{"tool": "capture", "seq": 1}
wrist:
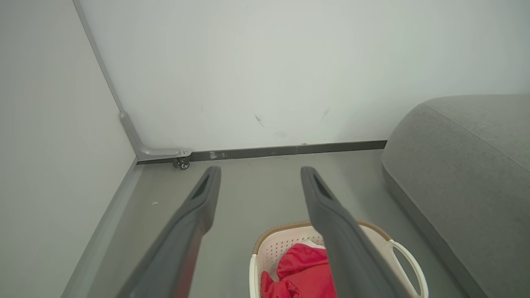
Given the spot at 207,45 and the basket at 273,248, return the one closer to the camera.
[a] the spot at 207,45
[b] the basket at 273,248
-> [b]
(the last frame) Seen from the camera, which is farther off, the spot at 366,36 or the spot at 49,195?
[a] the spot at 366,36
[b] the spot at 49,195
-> [a]
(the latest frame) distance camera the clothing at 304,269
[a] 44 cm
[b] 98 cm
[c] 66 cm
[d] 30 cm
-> [a]
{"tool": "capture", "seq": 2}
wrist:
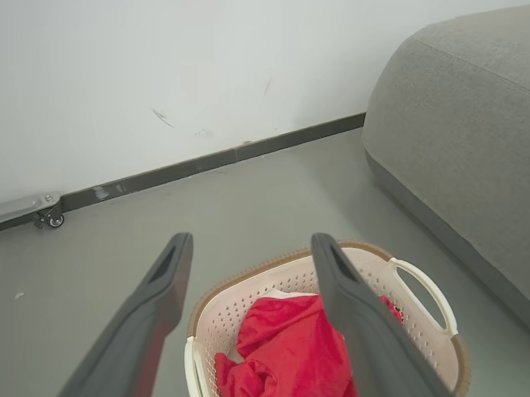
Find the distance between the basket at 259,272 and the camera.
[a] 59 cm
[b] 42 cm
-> [b]
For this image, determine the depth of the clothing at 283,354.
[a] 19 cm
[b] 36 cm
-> [b]
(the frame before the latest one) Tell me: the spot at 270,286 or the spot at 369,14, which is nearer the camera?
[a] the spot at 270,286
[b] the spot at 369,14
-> [a]
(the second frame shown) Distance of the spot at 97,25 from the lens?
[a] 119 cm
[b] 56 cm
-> [b]
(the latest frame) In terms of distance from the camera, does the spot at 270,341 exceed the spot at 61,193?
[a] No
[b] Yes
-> [a]
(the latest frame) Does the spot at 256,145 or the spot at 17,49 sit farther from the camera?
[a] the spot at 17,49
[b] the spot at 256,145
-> [b]
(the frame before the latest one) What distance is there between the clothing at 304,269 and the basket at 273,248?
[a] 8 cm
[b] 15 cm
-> [a]
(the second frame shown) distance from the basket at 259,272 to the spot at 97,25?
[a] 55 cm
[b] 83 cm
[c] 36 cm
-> [a]
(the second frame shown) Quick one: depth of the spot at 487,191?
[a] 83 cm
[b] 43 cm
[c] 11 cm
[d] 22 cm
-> [b]
